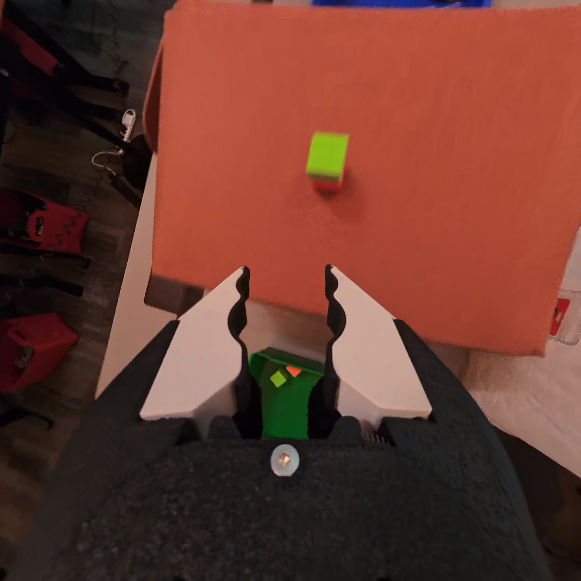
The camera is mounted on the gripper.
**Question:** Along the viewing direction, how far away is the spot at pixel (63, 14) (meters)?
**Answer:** 1.69 m

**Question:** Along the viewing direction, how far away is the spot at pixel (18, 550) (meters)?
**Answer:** 1.88 m

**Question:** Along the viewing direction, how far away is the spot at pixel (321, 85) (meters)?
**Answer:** 0.21 m

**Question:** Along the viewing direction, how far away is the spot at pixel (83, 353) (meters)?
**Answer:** 1.76 m

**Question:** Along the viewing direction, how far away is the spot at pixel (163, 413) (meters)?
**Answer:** 0.06 m

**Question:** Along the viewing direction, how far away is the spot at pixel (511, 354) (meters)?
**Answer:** 0.21 m

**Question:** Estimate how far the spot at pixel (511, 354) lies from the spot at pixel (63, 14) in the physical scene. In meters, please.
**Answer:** 3.04 m

